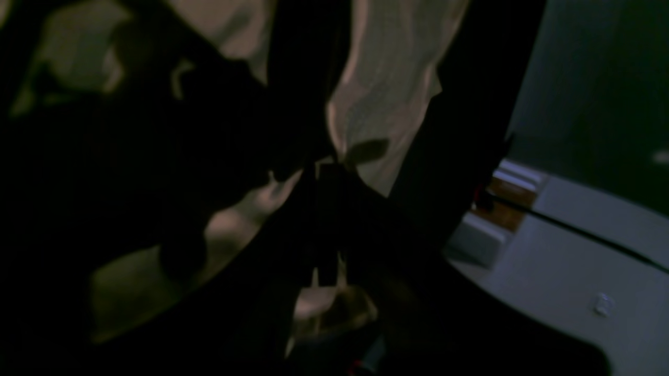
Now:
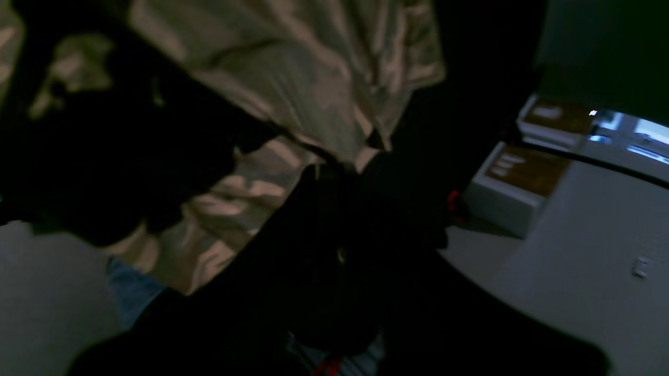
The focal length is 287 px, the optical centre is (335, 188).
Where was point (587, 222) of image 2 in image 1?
[552, 256]
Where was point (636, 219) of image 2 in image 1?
[596, 255]
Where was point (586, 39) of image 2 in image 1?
[556, 116]
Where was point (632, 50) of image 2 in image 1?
[600, 132]
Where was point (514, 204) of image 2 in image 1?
[483, 239]
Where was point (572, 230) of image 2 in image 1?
[538, 264]
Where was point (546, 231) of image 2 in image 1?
[513, 264]
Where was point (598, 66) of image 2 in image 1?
[567, 141]
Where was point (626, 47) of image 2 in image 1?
[594, 129]
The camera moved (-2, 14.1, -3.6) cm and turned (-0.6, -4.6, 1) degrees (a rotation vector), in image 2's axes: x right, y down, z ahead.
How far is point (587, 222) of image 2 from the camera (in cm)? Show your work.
Match in image 1: (552, 256)
Lens distortion: small
With the camera's turn undone = (552, 256) rotated by (0.6, 4.6, -1) degrees = (591, 253)
Disparity in y = 253 - 222 = 31 px
Pixels from centre = 253 - 188 = 65 px
Depth = (focal length · move down - pixels from centre · move ahead) / disparity = (287 · 14.1 - 65 · (-3.6)) / 31 = (4046.7 - (-234)) / 31 = 4280.7 / 31 = 138.1 cm
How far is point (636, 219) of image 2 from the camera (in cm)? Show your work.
Match in image 1: (596, 255)
Lens distortion: small
With the camera's turn undone = (596, 255) rotated by (0.6, 4.6, -1) degrees = (642, 252)
Disparity in y = 252 - 219 = 33 px
Pixels from centre = 252 - 188 = 64 px
Depth = (focal length · move down - pixels from centre · move ahead) / disparity = (287 · 14.1 - 64 · (-3.6)) / 33 = (4046.7 - (-230.4)) / 33 = 4277.1 / 33 = 129.6 cm
